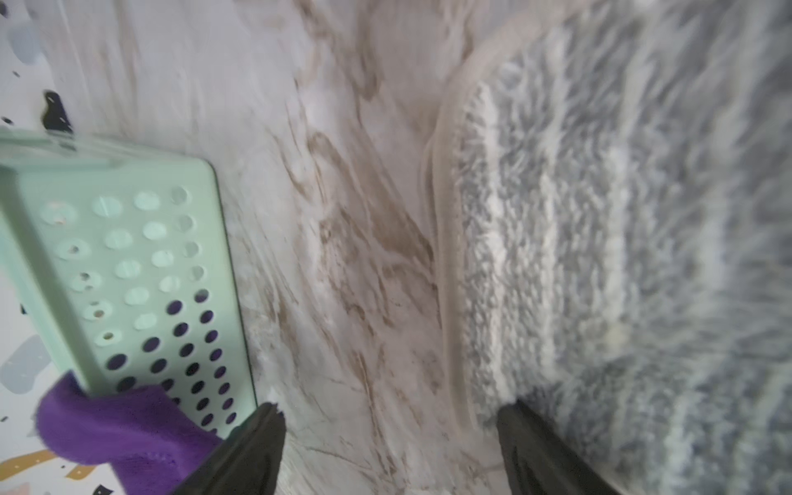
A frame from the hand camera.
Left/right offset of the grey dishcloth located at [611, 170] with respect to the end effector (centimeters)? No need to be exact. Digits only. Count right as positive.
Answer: 5
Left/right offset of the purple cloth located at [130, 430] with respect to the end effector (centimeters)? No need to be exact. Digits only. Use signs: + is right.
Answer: -12
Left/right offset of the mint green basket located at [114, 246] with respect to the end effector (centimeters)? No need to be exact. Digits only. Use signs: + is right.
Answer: -13
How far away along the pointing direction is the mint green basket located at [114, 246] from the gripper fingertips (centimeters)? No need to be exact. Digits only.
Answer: 5
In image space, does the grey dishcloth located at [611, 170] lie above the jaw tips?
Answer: yes
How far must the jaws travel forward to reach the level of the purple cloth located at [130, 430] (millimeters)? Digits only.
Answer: 14
